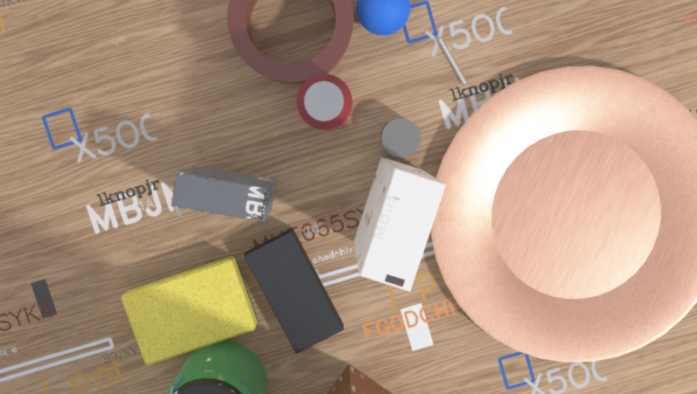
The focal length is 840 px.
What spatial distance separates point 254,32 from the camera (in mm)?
746

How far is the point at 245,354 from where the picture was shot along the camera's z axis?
0.747m

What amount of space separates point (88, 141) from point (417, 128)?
29.5 centimetres

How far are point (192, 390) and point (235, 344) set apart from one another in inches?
4.27

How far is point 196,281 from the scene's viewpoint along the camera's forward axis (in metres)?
0.737

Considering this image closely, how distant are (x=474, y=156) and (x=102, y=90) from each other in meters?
0.338

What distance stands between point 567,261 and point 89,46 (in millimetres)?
472

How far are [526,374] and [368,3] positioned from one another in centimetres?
36.8

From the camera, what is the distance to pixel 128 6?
2.432 feet

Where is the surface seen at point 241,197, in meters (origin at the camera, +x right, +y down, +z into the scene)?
(-0.085, 0.000, 0.669)

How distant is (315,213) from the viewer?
0.762 meters

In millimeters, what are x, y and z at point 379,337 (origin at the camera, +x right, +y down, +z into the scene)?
(29, 130, 774)

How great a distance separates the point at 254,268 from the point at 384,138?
0.163 m

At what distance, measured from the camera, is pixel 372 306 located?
0.771m

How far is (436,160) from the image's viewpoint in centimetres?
76.0

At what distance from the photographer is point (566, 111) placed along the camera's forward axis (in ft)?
2.455

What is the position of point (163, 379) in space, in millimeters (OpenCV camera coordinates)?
(-171, 169, 774)

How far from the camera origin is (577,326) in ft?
2.513
